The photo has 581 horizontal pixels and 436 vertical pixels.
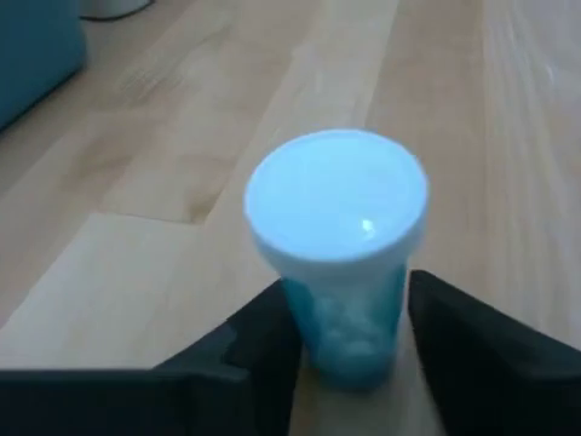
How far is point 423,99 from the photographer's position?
14.8 cm

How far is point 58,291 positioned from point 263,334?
0.080 meters

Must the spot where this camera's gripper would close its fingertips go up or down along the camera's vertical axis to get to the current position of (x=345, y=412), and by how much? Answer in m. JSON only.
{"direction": "down", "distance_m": 0.023}

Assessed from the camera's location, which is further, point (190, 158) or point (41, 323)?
point (190, 158)

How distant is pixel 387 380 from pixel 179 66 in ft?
0.568

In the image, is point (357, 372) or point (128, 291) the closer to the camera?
point (357, 372)

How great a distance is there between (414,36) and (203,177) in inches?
4.62

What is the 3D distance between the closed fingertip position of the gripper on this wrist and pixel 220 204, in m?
0.053

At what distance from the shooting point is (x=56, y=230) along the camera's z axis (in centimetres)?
13.6

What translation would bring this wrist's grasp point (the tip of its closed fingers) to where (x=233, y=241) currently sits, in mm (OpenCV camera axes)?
(-36, -13, 10)

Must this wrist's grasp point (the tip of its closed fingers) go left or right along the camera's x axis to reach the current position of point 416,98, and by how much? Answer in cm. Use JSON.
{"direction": "right", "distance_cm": 3.0}

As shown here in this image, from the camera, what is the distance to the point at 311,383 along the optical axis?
91mm

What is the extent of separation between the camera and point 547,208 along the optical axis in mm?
108

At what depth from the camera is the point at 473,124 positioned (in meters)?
0.135

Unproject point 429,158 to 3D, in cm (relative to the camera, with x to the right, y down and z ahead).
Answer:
(4.7, -2.0, 12.9)

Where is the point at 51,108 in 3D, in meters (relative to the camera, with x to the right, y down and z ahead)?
(-0.111, -0.051, 0.192)

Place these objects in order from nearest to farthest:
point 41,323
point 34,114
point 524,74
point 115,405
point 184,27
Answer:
point 115,405
point 41,323
point 524,74
point 34,114
point 184,27

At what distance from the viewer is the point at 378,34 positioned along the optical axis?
18.2 cm

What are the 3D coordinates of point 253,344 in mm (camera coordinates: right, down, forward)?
(-6, 21, 66)

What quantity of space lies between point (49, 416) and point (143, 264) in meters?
0.084

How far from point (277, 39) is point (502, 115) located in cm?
11.6

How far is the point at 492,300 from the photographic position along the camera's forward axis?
0.095m

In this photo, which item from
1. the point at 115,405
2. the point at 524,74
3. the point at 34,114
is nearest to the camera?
the point at 115,405

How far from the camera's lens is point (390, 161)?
5.8 centimetres

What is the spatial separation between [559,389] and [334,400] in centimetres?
5.2

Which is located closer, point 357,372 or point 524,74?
point 357,372

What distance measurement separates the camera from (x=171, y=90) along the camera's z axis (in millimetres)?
183
